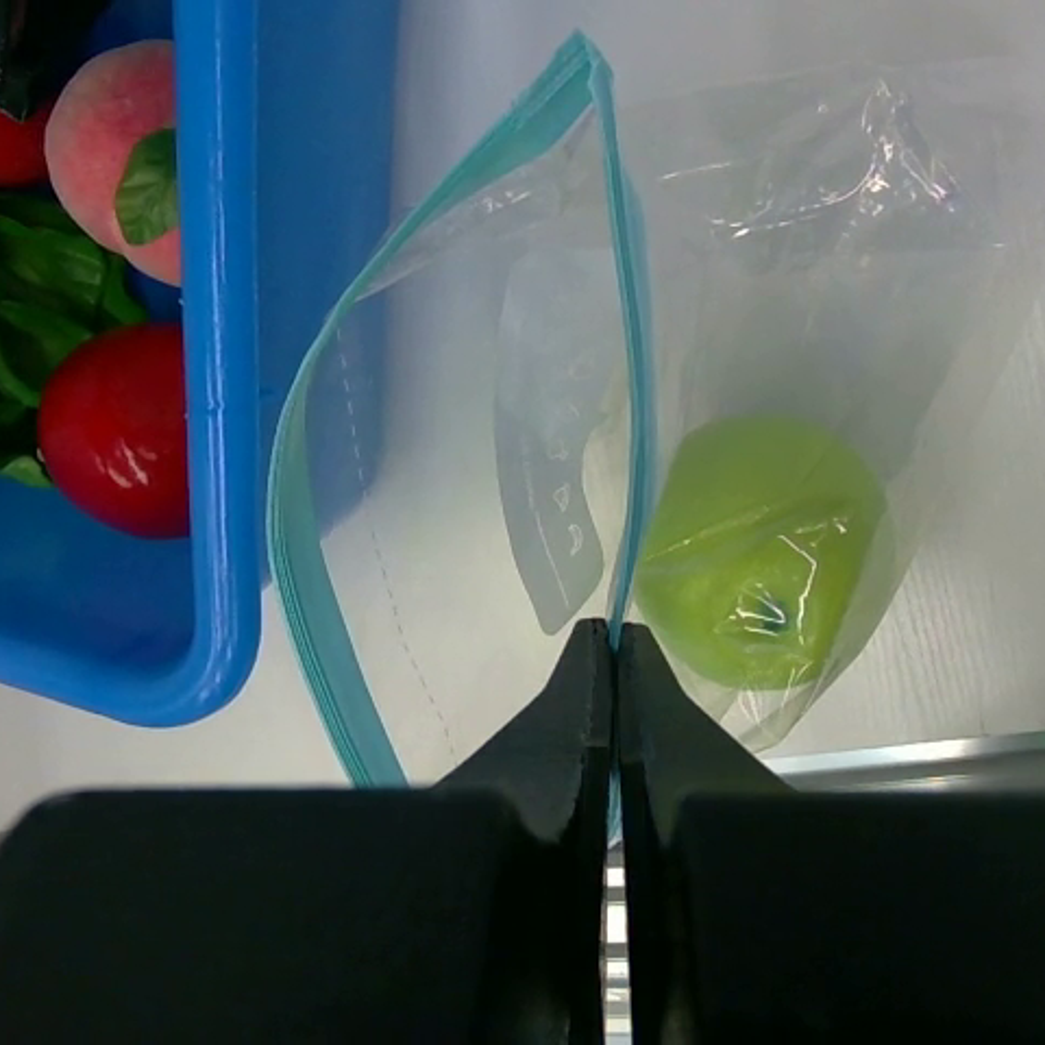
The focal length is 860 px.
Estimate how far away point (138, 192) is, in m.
0.25
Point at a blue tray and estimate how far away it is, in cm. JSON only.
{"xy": [116, 625], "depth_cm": 26.1}
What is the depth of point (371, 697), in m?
0.37
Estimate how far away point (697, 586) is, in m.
0.24
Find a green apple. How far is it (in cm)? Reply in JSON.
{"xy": [769, 512], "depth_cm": 24.1}
